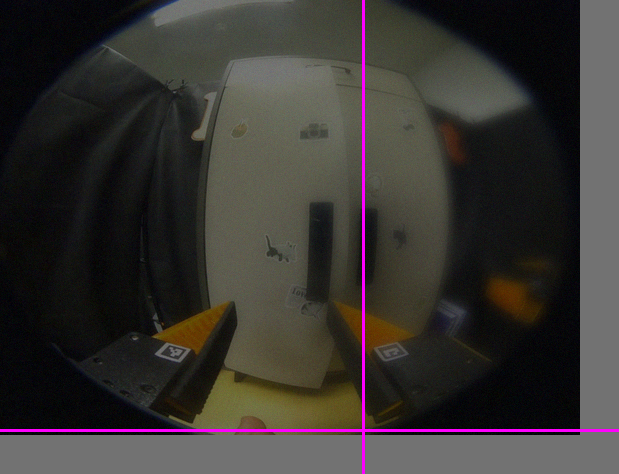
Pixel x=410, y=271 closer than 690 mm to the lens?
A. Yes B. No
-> A
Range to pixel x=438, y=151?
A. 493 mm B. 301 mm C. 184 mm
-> B
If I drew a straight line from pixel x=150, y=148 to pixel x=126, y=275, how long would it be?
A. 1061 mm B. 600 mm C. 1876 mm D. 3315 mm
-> B
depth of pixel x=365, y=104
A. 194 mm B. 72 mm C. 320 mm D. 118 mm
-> C
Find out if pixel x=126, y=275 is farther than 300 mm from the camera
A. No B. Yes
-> B
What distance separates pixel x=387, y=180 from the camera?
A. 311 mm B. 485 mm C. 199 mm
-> A
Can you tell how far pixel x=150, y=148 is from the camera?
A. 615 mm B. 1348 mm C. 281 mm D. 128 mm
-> A
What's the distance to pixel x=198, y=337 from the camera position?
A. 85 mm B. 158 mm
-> A
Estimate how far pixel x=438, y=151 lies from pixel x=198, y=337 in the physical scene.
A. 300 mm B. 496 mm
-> B
